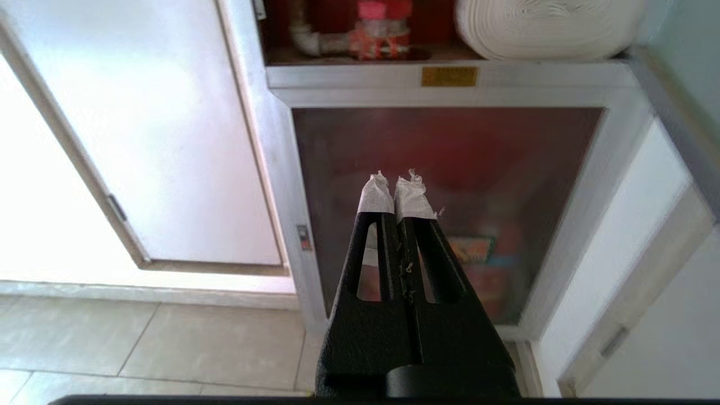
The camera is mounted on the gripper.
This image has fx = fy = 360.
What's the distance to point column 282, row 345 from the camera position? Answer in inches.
around 50.1 inches

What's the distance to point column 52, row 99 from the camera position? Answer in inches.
around 37.2 inches

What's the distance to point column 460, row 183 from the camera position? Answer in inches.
around 29.0 inches

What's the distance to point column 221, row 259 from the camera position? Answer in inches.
around 50.7 inches

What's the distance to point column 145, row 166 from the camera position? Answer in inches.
around 41.5 inches

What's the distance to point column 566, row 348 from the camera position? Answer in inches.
around 35.4 inches

